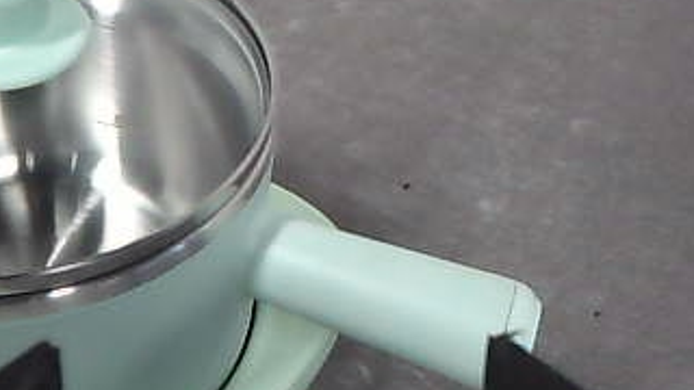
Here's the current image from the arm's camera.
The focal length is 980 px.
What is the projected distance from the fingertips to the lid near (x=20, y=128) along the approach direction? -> It's 0.138 metres.
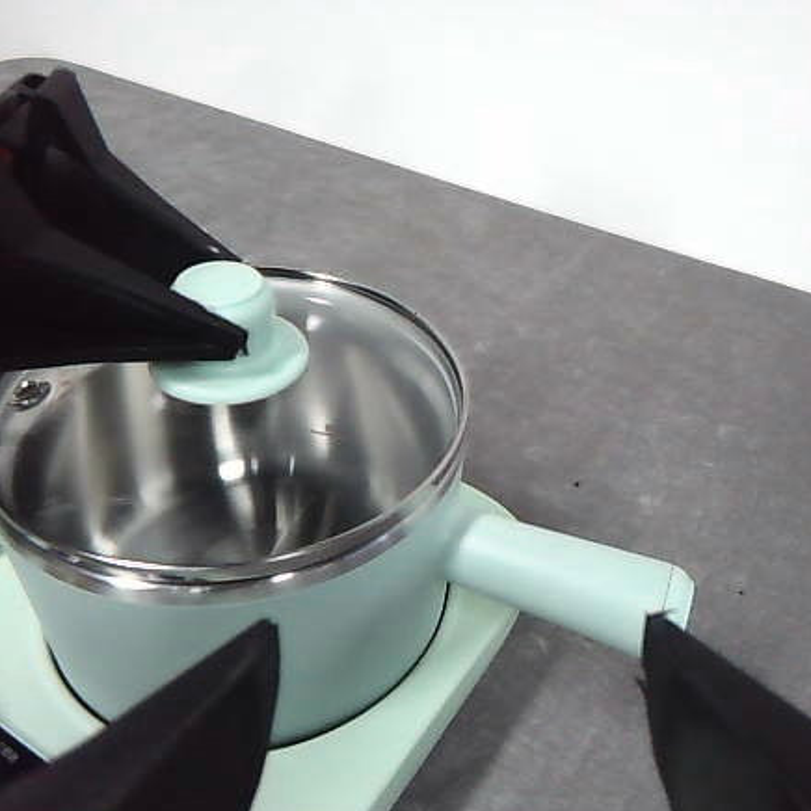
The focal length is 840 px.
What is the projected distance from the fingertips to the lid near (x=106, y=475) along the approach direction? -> It's 0.143 metres.
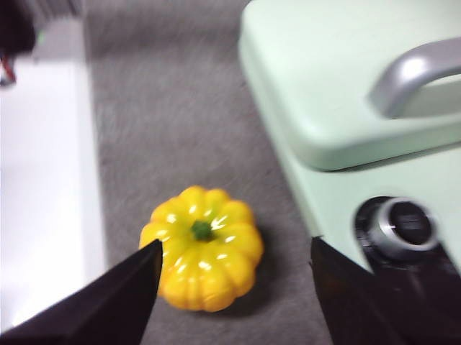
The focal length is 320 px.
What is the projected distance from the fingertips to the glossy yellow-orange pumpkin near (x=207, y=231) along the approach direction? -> It's 0.068 metres.
